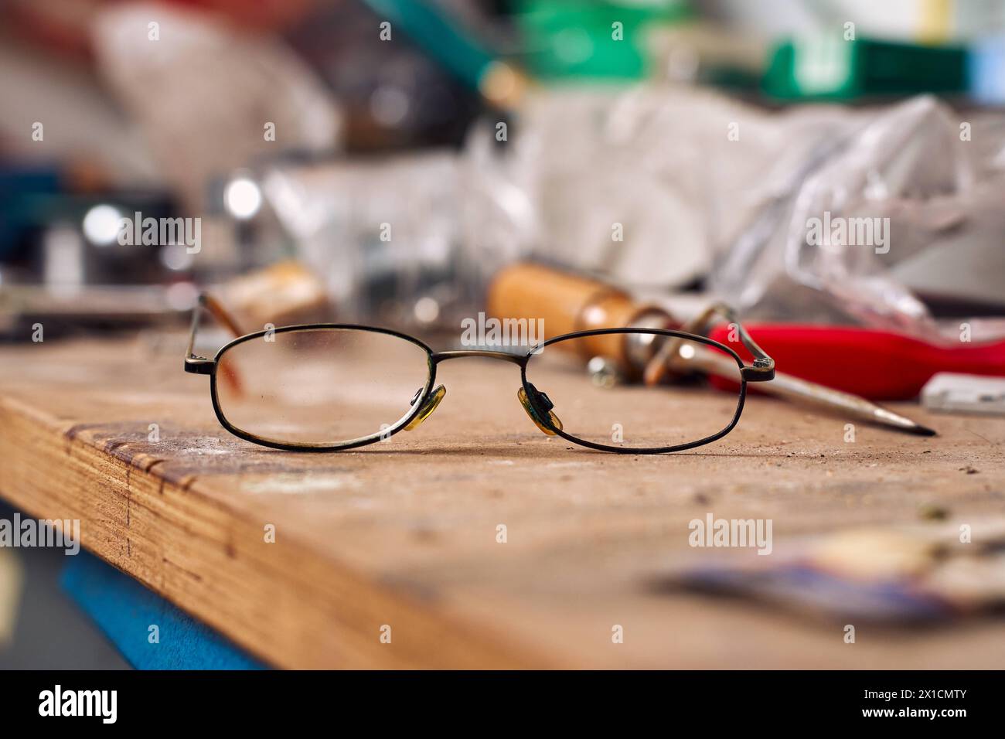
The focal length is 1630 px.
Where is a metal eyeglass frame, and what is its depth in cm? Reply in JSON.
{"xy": [434, 358], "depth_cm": 36.3}
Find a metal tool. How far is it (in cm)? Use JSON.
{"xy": [777, 384], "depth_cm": 39.7}
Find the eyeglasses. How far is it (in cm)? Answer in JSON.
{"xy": [406, 391], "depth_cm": 37.8}
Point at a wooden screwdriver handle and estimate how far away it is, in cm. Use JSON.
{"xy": [571, 308], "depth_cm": 48.5}
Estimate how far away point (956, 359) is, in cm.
43.8
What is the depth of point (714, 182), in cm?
59.0
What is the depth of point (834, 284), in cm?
47.7
